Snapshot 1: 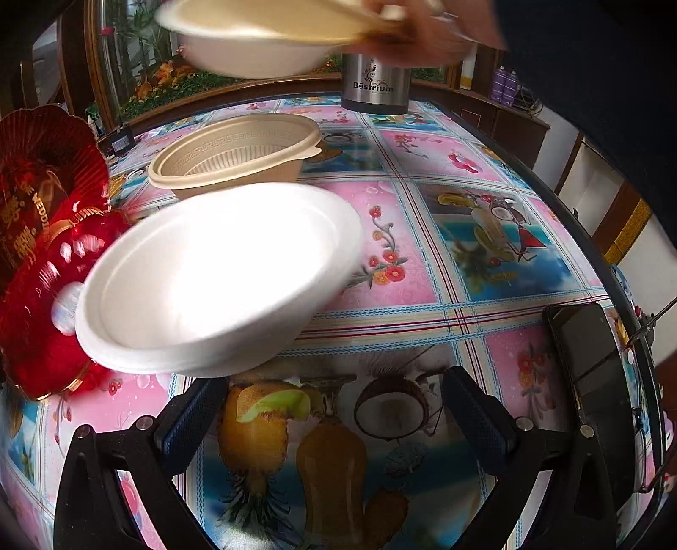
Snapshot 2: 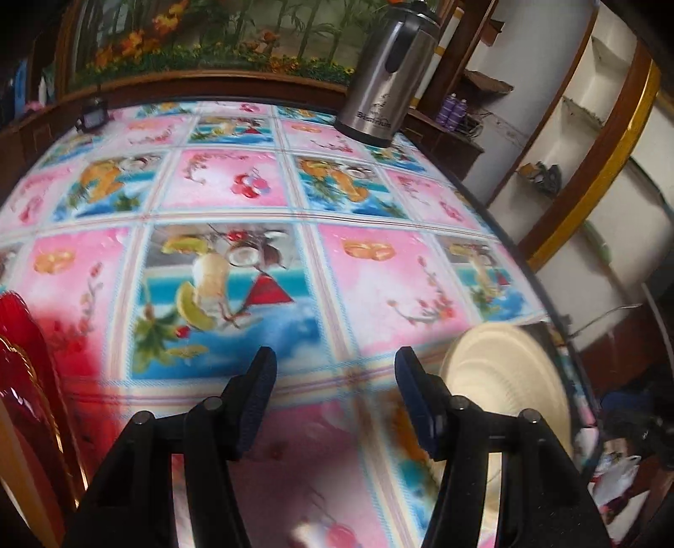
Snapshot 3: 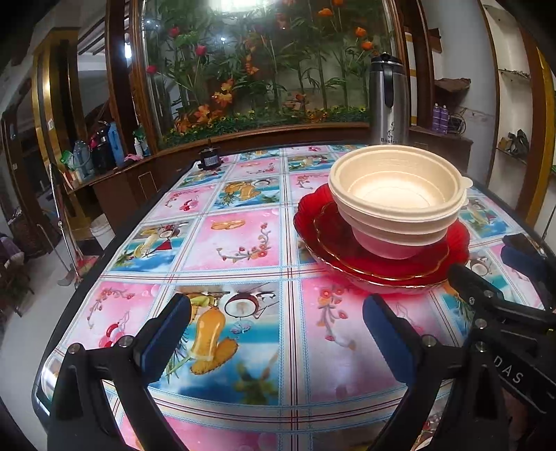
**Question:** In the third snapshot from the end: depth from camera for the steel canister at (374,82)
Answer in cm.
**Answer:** 32.6 centimetres

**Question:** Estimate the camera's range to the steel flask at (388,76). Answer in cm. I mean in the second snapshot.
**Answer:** 33.4 centimetres

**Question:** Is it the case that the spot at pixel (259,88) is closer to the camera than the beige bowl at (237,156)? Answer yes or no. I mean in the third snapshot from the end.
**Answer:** No

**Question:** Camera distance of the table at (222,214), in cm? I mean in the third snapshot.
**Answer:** 35.0 centimetres

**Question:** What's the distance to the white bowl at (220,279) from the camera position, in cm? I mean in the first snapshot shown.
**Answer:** 13.7 centimetres

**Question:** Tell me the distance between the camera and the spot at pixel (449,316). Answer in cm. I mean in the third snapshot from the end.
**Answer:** 13.3 centimetres

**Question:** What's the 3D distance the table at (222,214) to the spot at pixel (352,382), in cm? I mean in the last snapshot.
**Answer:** 30.6 centimetres

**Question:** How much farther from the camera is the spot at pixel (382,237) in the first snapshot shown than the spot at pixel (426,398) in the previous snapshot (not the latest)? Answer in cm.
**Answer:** 8.9 centimetres

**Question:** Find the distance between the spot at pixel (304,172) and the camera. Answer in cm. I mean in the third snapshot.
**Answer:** 46.2 centimetres

